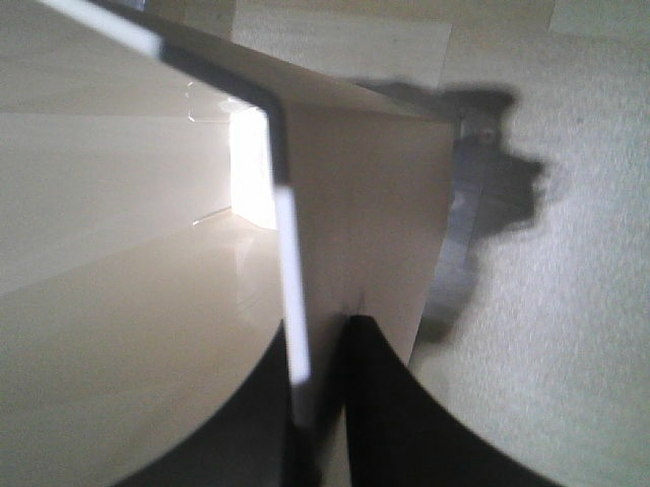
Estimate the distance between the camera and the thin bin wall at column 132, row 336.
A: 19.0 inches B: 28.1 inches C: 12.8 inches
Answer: C
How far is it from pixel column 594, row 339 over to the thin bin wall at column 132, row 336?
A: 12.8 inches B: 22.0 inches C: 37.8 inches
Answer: B
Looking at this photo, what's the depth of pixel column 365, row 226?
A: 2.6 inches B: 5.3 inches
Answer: B
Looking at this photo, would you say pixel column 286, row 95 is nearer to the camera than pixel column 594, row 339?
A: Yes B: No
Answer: A
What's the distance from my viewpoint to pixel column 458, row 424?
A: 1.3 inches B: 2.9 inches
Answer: B
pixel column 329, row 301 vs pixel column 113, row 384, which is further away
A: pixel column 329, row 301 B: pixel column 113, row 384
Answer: B
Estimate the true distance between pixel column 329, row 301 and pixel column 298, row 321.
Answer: 0.6 inches
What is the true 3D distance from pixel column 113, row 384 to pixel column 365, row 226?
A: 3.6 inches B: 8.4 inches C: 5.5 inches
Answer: B
